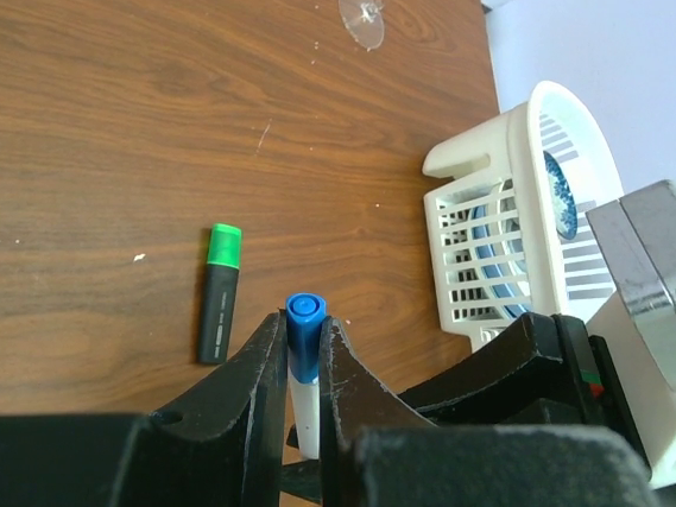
In the actual world, the spot at (x=398, y=369) is how far from the green cap at (x=225, y=246)?
roughly 250 millimetres

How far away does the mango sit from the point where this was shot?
The camera can't see the mango from here.

is the camera less than 300 millimetres away from the spot at (x=466, y=423)
(yes/no)
yes

Can you tell how far the blue cap is from the camera?
roughly 134 millimetres

